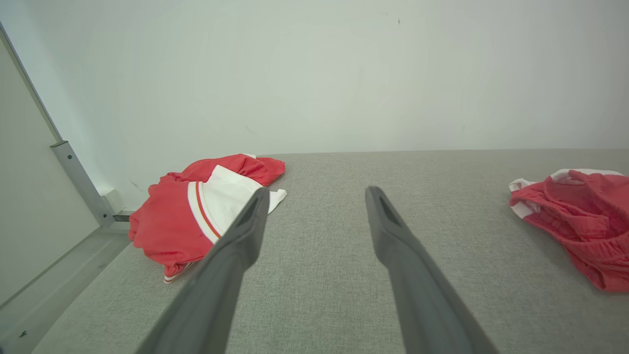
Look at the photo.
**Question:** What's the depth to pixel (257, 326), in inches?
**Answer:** Roughly 8.0 in.

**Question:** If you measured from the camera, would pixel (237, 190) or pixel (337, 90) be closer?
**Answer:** Pixel (237, 190).

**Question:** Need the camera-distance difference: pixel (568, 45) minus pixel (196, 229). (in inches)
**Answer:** Roughly 8.8 in.

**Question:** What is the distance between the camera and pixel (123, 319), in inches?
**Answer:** Roughly 8.7 in.

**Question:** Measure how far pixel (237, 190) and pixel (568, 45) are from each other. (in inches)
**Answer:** Roughly 30.4 in.

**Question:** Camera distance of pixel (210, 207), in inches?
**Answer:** Roughly 11.8 in.

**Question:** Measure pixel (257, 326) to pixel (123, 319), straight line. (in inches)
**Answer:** Roughly 5.4 in.

